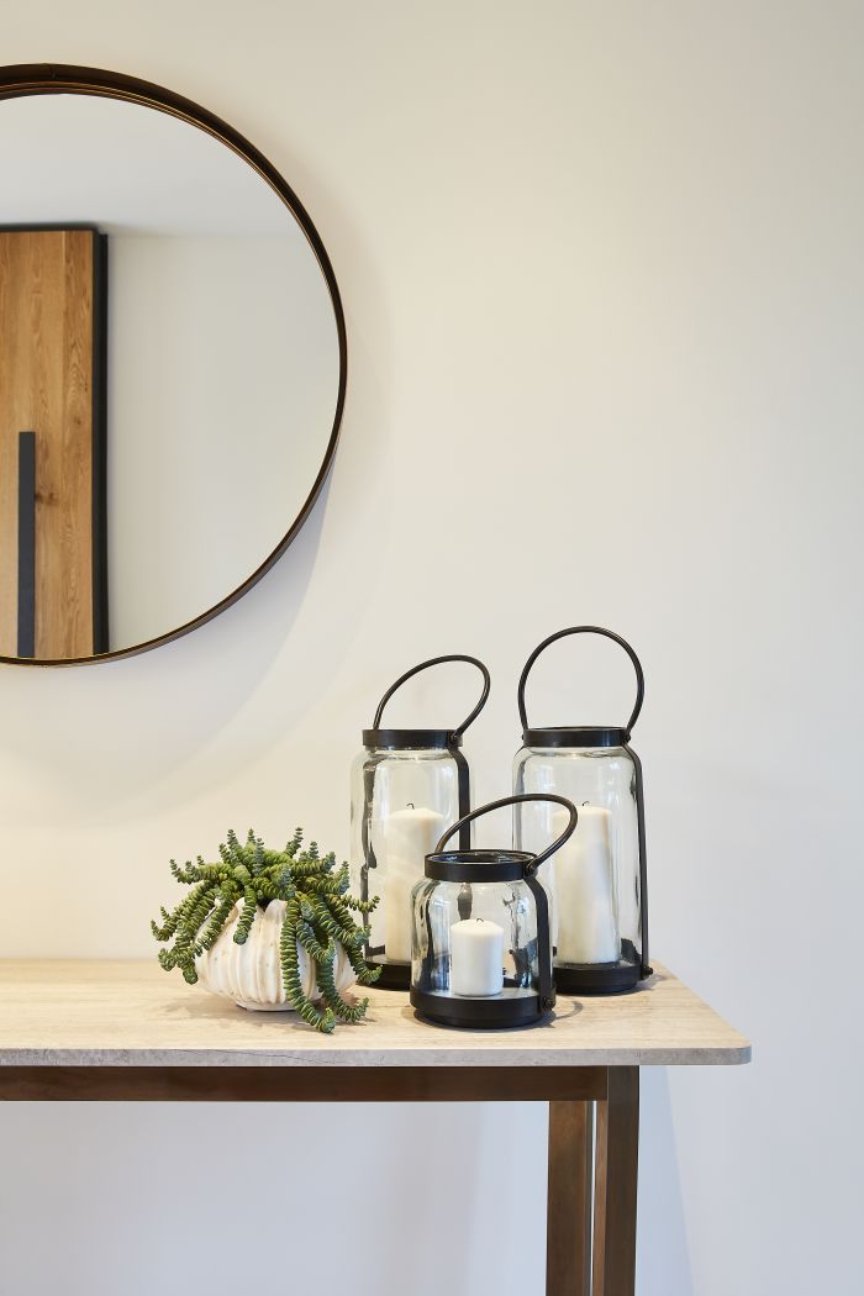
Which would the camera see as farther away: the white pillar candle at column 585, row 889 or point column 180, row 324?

Point column 180, row 324.

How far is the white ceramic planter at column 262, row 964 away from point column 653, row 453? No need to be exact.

3 feet.

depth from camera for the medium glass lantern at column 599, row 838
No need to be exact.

6 feet.

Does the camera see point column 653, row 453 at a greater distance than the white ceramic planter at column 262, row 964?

Yep.

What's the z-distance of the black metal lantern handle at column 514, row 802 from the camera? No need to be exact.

6 feet.

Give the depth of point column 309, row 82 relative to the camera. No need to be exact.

7 feet.

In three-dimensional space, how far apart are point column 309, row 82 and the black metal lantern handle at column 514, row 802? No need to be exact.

3 feet.

